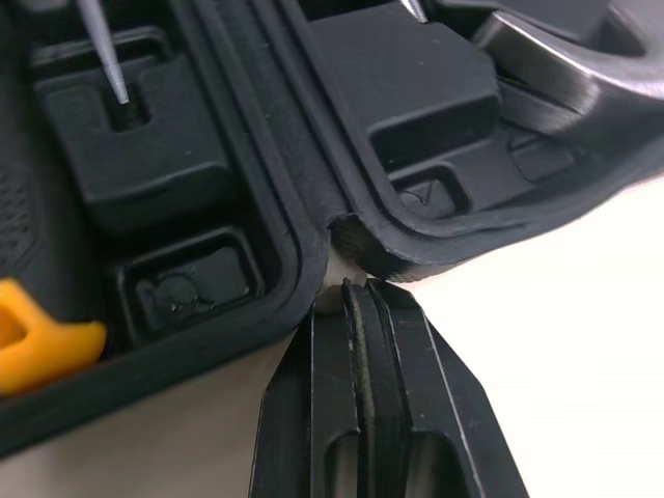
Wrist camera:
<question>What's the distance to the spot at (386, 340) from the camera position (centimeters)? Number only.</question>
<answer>7.0</answer>
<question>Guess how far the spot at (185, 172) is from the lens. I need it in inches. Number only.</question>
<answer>3.1</answer>
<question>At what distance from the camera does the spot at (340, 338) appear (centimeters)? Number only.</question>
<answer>7.1</answer>
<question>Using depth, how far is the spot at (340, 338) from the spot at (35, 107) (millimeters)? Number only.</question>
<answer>79</answer>
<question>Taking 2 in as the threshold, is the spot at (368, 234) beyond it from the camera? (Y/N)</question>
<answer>Y.</answer>
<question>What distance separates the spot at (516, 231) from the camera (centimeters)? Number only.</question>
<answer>8.5</answer>
